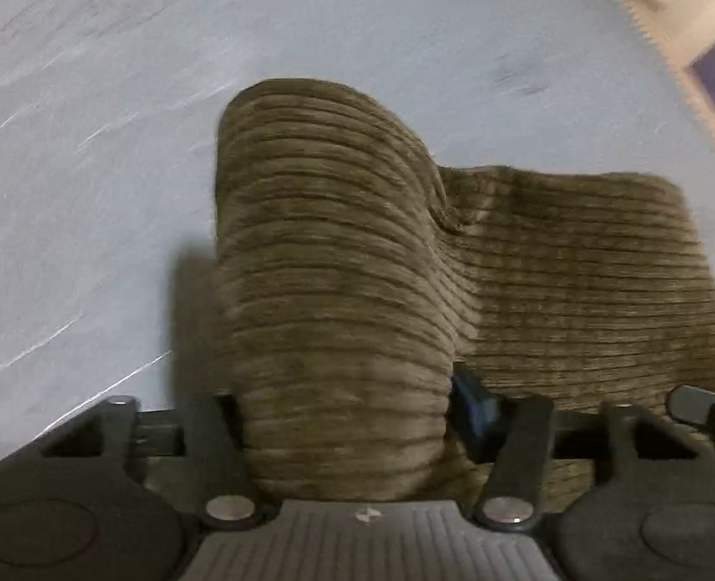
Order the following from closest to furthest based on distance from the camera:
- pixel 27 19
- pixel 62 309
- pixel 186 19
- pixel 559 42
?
1. pixel 62 309
2. pixel 27 19
3. pixel 186 19
4. pixel 559 42

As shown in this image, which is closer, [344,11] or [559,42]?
[344,11]

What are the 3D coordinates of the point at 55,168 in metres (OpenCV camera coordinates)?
(-0.153, -0.058, 0.196)

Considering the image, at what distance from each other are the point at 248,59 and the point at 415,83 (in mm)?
150

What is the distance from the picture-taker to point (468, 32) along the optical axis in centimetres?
47.5

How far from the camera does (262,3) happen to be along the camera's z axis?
0.32 metres

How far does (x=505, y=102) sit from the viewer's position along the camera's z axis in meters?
0.43

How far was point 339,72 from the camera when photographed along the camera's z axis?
1.054ft

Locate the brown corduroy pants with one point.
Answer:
(359, 251)

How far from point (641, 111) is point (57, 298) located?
88.2 cm

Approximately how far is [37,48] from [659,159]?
79.6cm

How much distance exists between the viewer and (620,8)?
114.9 cm

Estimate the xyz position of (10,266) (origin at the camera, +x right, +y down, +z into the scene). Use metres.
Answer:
(-0.158, -0.008, 0.172)

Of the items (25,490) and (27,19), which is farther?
(27,19)

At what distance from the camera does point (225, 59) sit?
27.2 cm

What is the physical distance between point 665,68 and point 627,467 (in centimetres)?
147.5

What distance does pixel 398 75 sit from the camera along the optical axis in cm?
36.0

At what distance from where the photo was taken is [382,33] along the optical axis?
380mm
